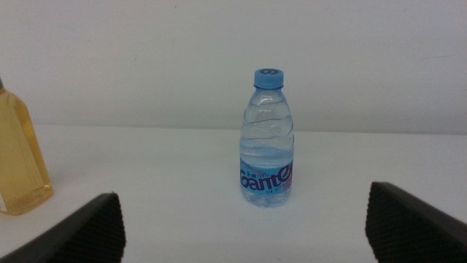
How far would the fingers have to move in a straight line to touch the bottle at pixel (266, 139)? I need it in m.

0.234 meters

